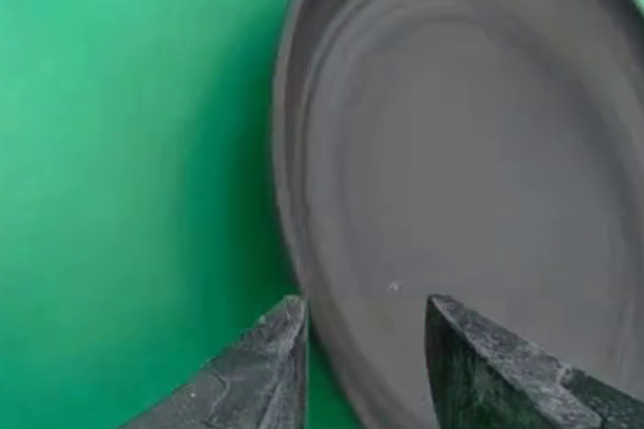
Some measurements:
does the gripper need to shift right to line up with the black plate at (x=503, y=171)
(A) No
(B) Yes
(B) Yes
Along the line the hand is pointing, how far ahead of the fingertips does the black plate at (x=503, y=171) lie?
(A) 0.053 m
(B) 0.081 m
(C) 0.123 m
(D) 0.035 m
(B) 0.081 m
